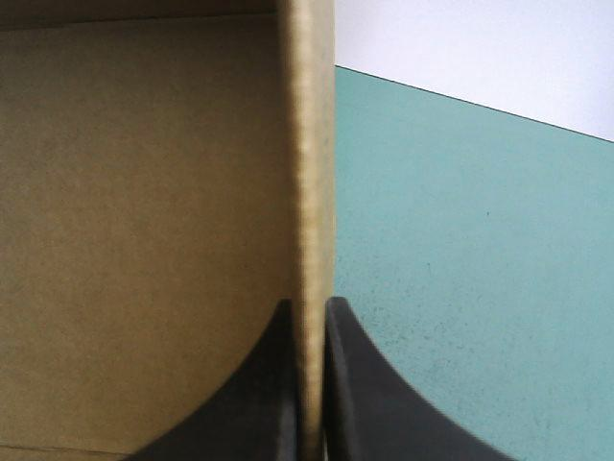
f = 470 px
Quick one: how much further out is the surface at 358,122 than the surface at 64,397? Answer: Approx. 34.7 centimetres.
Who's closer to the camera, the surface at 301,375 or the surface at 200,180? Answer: The surface at 301,375.
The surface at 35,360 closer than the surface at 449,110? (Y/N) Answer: Y.
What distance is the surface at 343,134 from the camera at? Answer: Approx. 53.0 centimetres.
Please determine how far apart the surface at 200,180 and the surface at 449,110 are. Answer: Approx. 44.6 centimetres.
